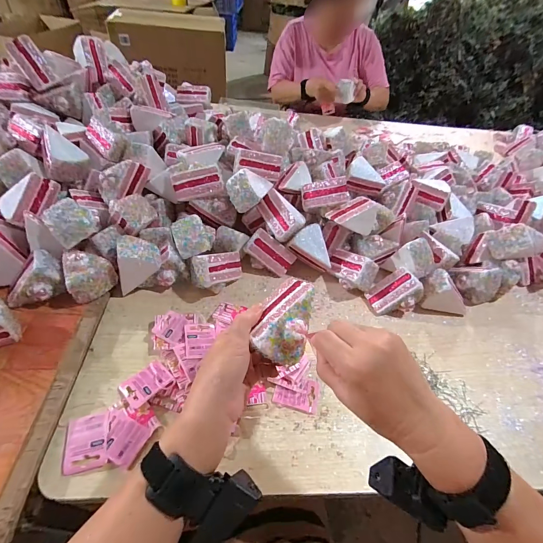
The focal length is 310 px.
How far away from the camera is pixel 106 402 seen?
40.1cm

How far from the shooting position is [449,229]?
649mm

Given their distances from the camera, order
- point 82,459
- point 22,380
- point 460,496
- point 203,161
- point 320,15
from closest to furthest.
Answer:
point 460,496 < point 82,459 < point 22,380 < point 203,161 < point 320,15

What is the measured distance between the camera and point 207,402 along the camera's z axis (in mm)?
276

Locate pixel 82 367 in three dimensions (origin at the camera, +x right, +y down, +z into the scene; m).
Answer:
(-0.260, 0.132, 0.427)

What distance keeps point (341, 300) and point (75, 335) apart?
0.43m

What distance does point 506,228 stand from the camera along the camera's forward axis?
0.59m

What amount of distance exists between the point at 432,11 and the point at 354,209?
242.8cm

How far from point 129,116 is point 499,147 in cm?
121.5

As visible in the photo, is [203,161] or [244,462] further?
[203,161]

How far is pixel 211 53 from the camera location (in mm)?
1644

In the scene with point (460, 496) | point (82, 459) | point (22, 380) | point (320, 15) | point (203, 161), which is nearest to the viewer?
point (460, 496)

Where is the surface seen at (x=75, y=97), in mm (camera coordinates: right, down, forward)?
(-413, -367, 654)

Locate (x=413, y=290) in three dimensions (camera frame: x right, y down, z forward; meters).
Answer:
(0.242, 0.032, 0.529)

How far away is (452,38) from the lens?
212.1 cm

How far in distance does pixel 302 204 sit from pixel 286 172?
0.07 m

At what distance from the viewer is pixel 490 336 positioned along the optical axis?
543 mm

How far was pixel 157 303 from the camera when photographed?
518mm

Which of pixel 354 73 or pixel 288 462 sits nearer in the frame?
pixel 288 462

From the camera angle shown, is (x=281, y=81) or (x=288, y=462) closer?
(x=288, y=462)

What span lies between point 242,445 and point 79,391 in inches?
8.81

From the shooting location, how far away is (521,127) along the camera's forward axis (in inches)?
43.35

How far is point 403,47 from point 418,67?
6.98 inches
